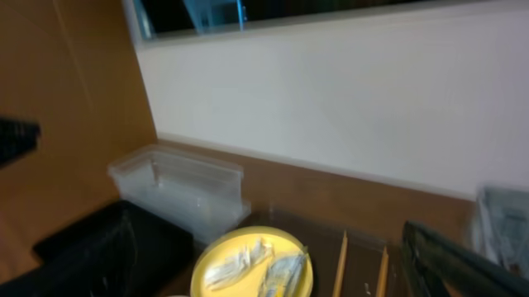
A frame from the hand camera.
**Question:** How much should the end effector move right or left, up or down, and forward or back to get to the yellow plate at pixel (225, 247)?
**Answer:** 3 in to the left, 11 in down and 11 in forward to reach the yellow plate.

